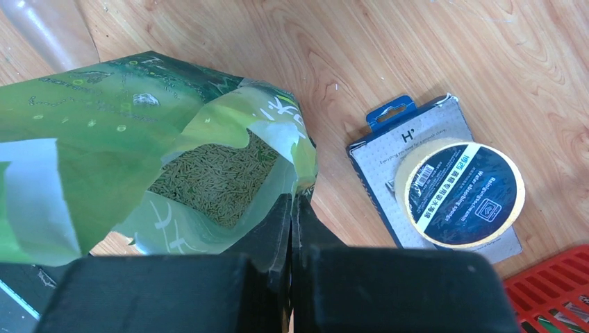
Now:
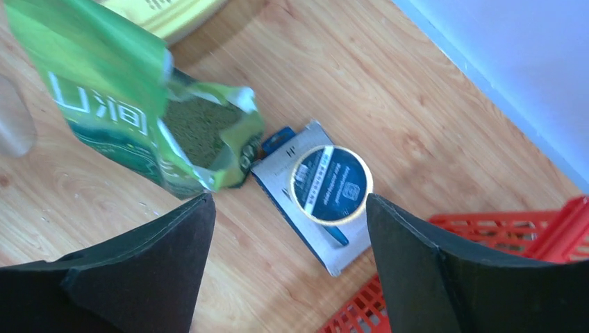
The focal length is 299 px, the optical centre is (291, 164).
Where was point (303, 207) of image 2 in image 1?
[415, 219]
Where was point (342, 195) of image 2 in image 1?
[474, 213]
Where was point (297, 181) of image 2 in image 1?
[415, 186]
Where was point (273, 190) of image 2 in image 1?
[374, 183]
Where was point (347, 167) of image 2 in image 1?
[492, 177]
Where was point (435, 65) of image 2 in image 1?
out of view
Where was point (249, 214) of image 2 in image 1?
[335, 197]
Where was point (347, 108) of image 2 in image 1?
[504, 77]
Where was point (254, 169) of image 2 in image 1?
[353, 151]
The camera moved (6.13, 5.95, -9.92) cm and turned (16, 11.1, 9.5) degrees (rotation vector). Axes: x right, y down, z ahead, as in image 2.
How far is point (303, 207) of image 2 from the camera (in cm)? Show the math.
Same point in image 1: (415, 219)
Lens distortion: small
With the camera's turn undone = (415, 219) rotated by (-16, -11.1, -9.5) degrees = (373, 288)
Parallax in y = 288 - 207 = 81 px
Pixels from centre = 288 - 164 = 124 px
Depth = (focal length * move down - pixels from centre * move ahead) / parallax = (299 * 5.95 - 124 * (-9.92)) / 81 = (1779.05 - (-1230.08)) / 81 = 3009.13 / 81 = 37.1 cm
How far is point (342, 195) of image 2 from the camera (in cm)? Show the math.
Same point in image 1: (474, 213)
Lens distortion: small
With the camera's turn undone = (474, 213) rotated by (-16, -11.1, -9.5) degrees = (424, 269)
Parallax in x = 424 - 342 = 82 px
Pixels from centre = 424 - 291 = 133 px
Depth = (focal length * move right - pixels from centre * move ahead) / parallax = (299 * 6.13 - 133 * (-9.92)) / 82 = (1832.87 - (-1319.36)) / 82 = 3152.23 / 82 = 38.4 cm
